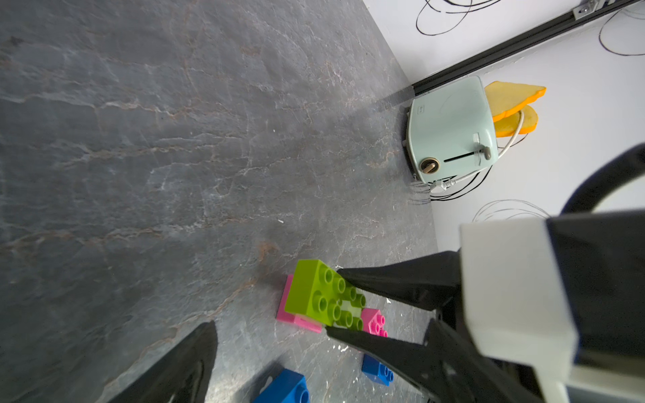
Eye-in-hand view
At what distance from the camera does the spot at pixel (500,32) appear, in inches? 23.1 inches.
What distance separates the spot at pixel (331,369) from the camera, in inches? 8.0 inches.
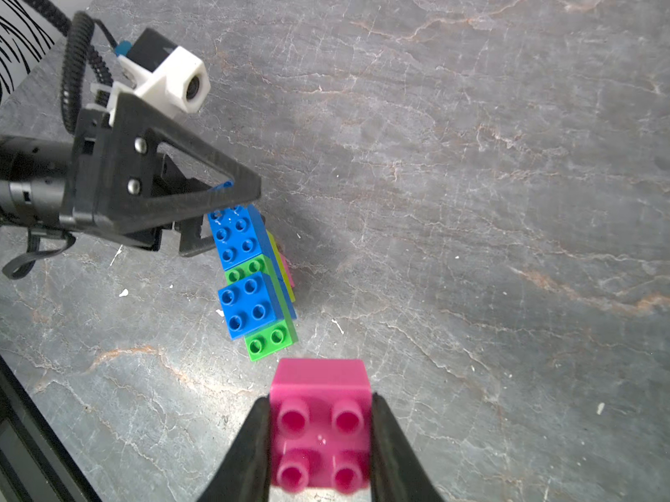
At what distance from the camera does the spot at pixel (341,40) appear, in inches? 13.3 inches.
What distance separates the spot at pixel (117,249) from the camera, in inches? 12.0 inches.
